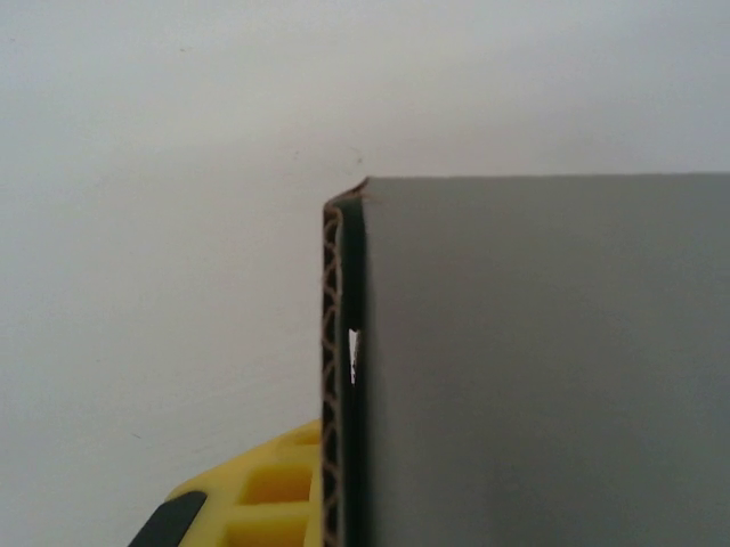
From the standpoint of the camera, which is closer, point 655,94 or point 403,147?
point 403,147

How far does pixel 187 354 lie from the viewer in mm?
228

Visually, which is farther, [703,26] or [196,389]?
[703,26]

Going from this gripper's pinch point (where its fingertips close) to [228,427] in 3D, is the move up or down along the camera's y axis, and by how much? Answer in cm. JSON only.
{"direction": "down", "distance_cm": 4.1}

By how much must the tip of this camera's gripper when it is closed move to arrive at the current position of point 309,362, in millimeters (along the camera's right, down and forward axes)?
(-28, 12, 138)

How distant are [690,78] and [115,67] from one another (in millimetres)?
397

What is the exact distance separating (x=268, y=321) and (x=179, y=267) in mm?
59

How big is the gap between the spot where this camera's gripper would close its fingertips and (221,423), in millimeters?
148

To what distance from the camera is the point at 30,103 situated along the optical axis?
27.5cm

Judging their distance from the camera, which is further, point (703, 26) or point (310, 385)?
point (703, 26)

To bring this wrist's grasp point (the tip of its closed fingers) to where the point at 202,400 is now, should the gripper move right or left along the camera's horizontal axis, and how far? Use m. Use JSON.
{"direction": "left", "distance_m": 0.081}

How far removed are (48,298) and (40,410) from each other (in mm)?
58

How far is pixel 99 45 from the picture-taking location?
0.964 ft

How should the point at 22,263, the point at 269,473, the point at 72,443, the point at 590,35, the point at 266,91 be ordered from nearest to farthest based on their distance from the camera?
the point at 269,473 < the point at 72,443 < the point at 22,263 < the point at 266,91 < the point at 590,35

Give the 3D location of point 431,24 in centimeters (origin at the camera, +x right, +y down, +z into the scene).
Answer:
(5.1, -17.9, 31.9)

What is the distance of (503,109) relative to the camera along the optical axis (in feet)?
0.970

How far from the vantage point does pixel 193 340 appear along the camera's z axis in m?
0.231

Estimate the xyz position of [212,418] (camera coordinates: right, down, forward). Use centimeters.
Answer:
(-7.3, 7.1, 21.8)

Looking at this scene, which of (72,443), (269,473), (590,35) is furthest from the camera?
(590,35)

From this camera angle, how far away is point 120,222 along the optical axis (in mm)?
251

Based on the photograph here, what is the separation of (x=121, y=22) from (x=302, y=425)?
29.3cm

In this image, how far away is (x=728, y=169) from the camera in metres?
0.291

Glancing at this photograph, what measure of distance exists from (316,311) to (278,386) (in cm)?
4.3

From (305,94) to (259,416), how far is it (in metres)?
0.200

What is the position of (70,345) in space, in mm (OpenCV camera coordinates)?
(-148, 37, 226)

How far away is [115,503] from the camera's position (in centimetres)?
20.3

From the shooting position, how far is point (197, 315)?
236mm
